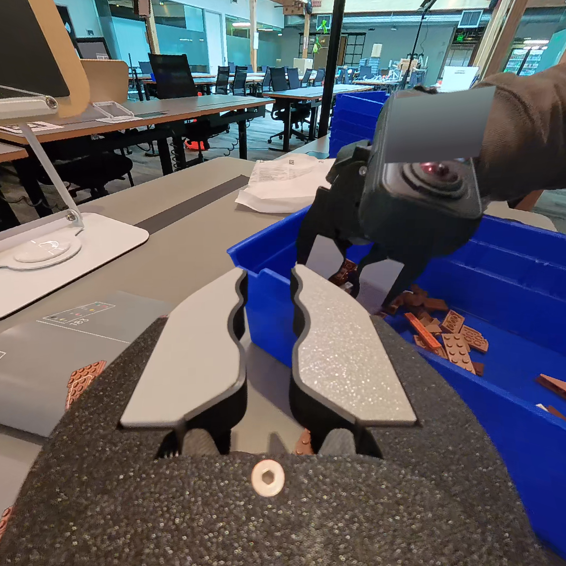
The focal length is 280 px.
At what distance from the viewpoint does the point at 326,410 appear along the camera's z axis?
2.61 inches

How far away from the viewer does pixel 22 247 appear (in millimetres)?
346

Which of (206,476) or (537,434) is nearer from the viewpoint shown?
(206,476)

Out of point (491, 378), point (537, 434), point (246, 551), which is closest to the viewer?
point (246, 551)

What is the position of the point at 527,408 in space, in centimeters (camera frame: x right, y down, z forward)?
(10.4, 5.4, 12.1)

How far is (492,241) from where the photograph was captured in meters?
0.273

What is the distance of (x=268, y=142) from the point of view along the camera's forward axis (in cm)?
475.4

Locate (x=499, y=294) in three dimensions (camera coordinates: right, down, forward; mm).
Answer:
(214, 12, 284)

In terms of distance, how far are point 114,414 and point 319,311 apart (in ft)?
0.217

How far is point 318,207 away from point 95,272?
29.4cm

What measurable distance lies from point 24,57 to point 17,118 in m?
0.072

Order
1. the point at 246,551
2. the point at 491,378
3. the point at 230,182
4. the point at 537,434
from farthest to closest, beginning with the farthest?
the point at 230,182 > the point at 491,378 > the point at 537,434 > the point at 246,551

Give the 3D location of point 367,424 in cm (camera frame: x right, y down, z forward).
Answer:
(1.9, 3.2, 6.3)

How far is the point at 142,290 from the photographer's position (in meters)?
0.311

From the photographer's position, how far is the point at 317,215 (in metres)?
0.203

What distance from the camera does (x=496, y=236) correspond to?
27.0cm

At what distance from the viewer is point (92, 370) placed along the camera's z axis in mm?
173

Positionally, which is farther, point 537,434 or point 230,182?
point 230,182

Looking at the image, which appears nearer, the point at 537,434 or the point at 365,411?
the point at 365,411

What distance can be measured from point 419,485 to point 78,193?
9.410 ft

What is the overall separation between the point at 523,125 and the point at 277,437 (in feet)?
0.924

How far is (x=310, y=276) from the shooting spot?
0.117m

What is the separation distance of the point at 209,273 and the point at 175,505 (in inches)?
12.38
